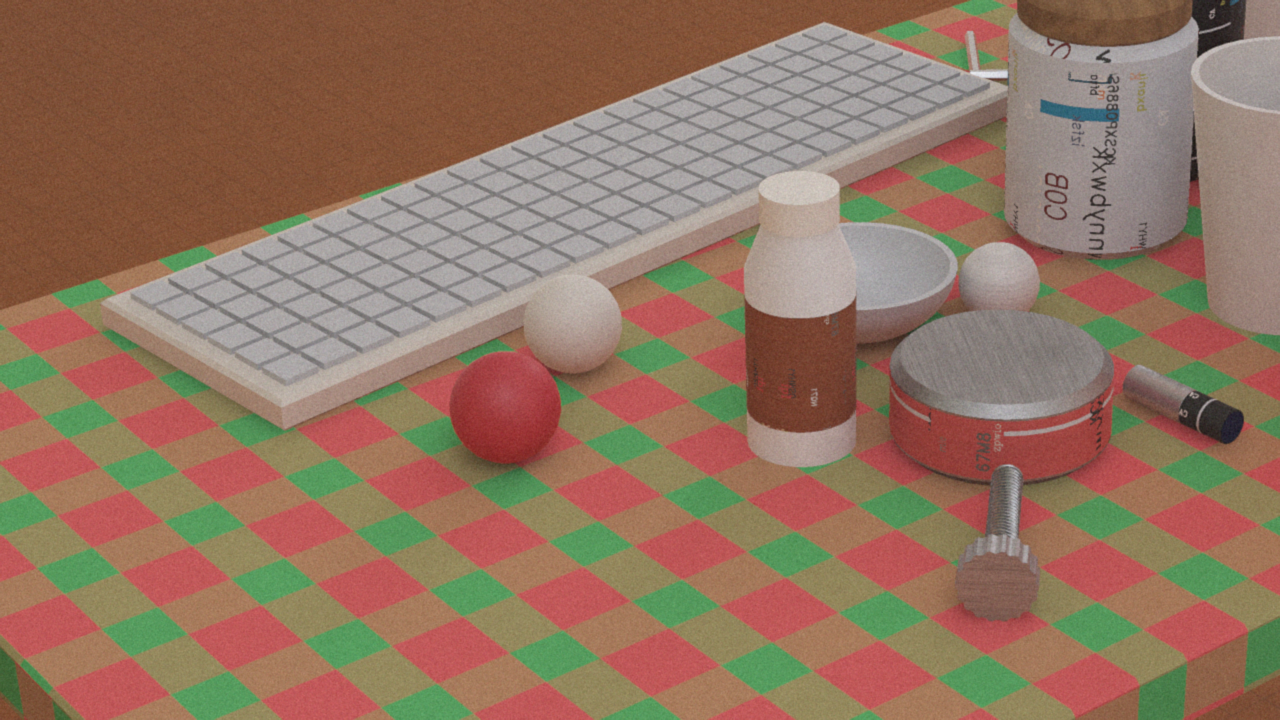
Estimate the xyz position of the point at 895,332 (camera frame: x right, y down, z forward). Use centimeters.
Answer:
(10.4, -1.1, 117.2)

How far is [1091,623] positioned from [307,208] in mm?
1889

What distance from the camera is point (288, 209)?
110.71 inches

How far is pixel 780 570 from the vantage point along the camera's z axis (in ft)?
3.407

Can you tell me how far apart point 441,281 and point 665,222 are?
4.28 inches

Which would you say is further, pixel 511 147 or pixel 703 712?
pixel 511 147

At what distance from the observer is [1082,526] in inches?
41.63

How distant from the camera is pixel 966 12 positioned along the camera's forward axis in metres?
1.512

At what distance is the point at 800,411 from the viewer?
1.091 m

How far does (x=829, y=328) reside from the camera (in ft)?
3.535

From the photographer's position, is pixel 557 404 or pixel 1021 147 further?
pixel 1021 147

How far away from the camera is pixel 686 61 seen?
3.110 meters

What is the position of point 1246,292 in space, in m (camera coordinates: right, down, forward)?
(0.247, -0.027, 1.178)

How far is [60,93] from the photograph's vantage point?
3.094m

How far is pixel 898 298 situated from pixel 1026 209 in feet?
0.262

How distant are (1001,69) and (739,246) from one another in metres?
0.236

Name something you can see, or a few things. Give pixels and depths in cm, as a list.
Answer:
- ball (505, 407): 108.7 cm
- hex key (976, 63): 143.7 cm

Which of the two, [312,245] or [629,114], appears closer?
[312,245]
